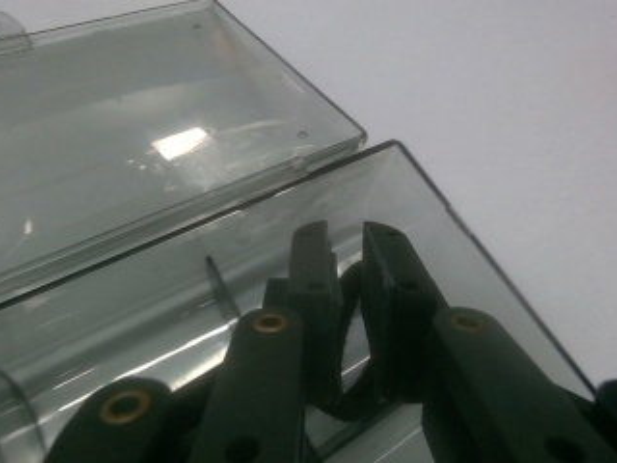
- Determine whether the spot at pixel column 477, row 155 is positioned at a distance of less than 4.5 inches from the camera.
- No
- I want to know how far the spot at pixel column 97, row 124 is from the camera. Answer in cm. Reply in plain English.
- The distance from the camera to the spot at pixel column 97, row 124 is 15.6 centimetres.
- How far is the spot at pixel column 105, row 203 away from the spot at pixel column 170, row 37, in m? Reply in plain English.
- A straight line from the spot at pixel column 105, row 203 to the spot at pixel column 170, row 37 would be 0.086 metres long.
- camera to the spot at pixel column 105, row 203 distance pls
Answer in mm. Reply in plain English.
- The spot at pixel column 105, row 203 is at a depth of 142 millimetres.
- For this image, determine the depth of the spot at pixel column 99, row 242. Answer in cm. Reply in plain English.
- Measured from the camera, the spot at pixel column 99, row 242 is 13.4 centimetres away.
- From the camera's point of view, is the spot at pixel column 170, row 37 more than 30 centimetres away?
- No
